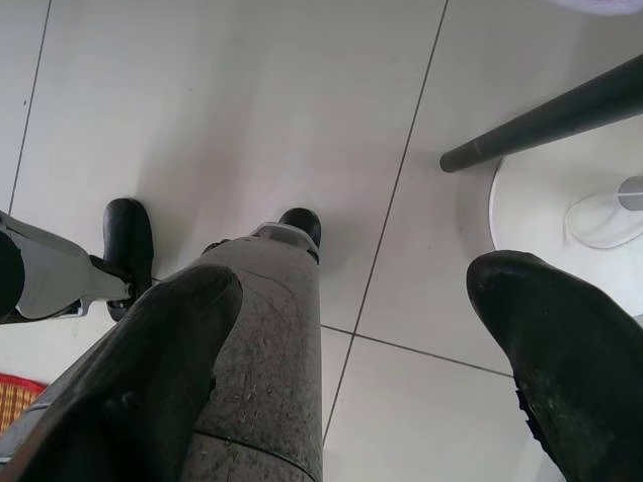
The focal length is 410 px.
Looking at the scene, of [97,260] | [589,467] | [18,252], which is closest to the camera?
[589,467]

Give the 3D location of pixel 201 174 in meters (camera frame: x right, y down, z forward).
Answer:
(-0.178, -0.098, 0.605)

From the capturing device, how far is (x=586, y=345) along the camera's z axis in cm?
6.5

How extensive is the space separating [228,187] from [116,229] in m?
0.170

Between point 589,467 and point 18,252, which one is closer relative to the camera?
point 589,467

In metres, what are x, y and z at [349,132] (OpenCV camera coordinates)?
(0.041, -0.159, 0.598)

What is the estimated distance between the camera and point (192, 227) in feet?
1.995

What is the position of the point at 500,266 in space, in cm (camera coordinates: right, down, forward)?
(3.9, 0.6, 8.8)

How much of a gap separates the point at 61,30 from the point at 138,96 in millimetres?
156

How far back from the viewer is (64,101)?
61.4cm

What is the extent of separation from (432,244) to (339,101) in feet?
0.818

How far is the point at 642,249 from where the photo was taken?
0.527 meters

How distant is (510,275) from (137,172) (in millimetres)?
623

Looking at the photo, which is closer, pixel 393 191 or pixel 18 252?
pixel 18 252

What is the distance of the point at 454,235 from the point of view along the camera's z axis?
0.599m

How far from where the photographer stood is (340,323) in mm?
616

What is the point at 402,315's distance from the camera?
0.612m

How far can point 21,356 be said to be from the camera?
2.095 ft

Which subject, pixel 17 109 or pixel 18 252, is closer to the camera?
pixel 18 252

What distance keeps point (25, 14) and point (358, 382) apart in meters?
0.749

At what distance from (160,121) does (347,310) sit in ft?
1.298

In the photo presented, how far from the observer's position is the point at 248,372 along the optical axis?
0.109 m

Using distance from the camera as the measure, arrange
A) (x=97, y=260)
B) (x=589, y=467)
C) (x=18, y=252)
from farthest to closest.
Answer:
(x=97, y=260) > (x=18, y=252) > (x=589, y=467)
